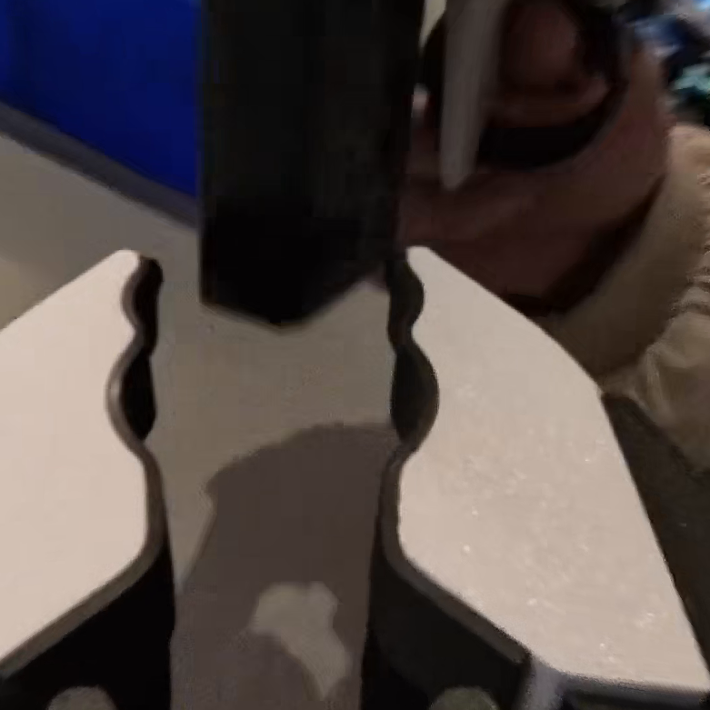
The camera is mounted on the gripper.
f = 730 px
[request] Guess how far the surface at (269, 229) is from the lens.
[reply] Roughly 12.6 cm from the viewpoint.
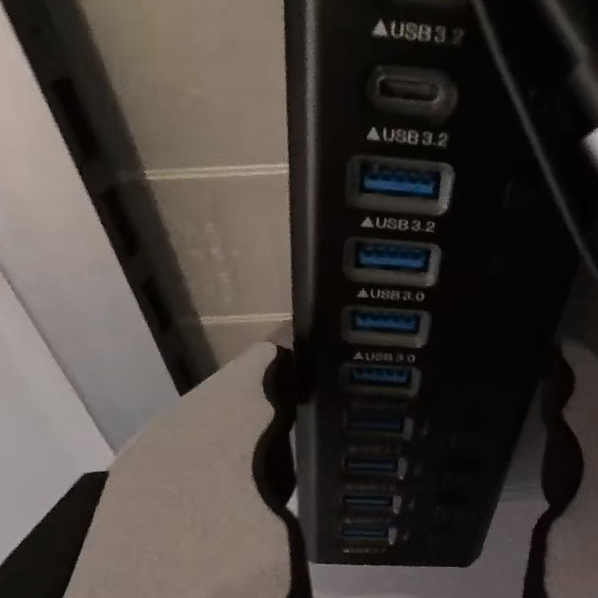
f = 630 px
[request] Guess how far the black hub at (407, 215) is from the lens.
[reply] Roughly 10.1 cm from the viewpoint.
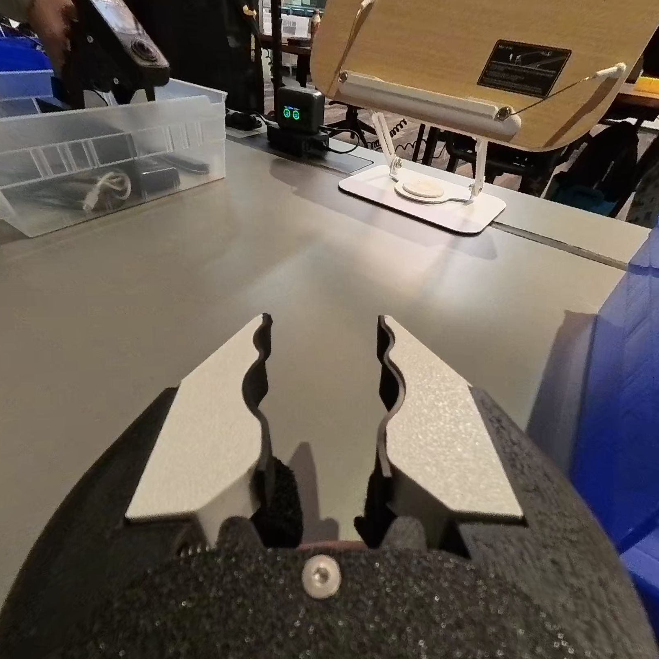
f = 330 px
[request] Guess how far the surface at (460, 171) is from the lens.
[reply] Roughly 273.0 cm from the viewpoint.
